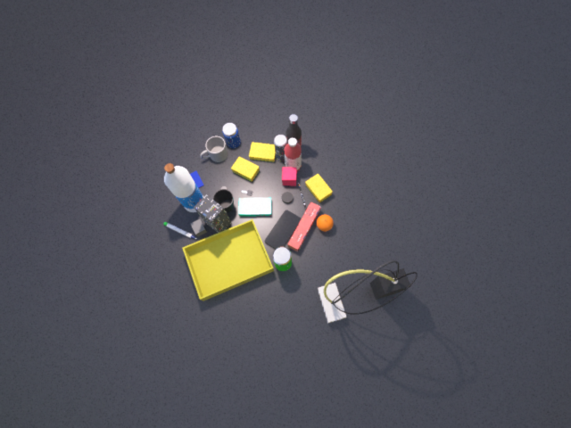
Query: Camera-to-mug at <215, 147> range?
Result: about 1.58 meters
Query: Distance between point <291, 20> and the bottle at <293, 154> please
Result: about 0.83 meters
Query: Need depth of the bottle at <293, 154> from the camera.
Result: about 1.39 meters
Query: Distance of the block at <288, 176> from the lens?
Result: about 1.46 meters
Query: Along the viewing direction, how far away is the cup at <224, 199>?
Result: about 1.49 meters
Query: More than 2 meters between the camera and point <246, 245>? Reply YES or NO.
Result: NO
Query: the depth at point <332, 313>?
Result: about 1.30 meters
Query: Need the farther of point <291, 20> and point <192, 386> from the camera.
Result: point <291, 20>
